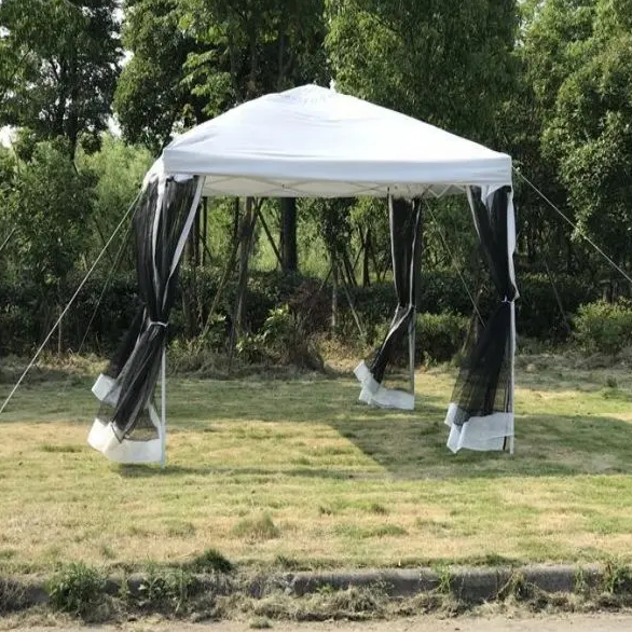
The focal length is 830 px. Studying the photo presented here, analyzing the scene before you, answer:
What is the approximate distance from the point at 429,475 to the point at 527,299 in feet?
27.7

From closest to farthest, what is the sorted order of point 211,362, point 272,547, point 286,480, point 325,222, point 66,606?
point 66,606
point 272,547
point 286,480
point 211,362
point 325,222

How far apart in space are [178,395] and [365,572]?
5227 mm

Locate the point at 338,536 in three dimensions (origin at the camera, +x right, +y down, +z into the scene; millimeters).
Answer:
(113, 1126, 4276)

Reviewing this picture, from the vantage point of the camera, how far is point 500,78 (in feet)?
34.4

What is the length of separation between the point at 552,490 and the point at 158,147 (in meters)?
11.8

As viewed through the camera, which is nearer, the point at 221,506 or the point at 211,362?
the point at 221,506

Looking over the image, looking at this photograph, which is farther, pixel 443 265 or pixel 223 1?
pixel 443 265

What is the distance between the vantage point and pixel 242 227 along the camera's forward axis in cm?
1100

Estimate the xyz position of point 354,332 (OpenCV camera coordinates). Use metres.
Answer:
(0.55, 0.24, 12.05)

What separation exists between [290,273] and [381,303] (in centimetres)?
177

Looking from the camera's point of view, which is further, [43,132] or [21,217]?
[43,132]

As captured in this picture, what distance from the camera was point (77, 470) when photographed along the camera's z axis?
4.37 m

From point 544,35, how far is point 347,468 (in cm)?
1305

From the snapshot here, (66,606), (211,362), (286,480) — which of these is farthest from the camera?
(211,362)

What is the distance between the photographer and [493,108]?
36.1 feet

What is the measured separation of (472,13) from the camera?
10.2m

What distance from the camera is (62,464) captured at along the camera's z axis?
4242 millimetres

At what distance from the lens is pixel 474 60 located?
33.5ft

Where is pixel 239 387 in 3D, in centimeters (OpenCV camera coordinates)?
(-85, 80, 933)

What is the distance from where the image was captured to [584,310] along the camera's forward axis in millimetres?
12100

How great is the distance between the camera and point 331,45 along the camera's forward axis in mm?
11002

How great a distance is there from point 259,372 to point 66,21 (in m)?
4.55
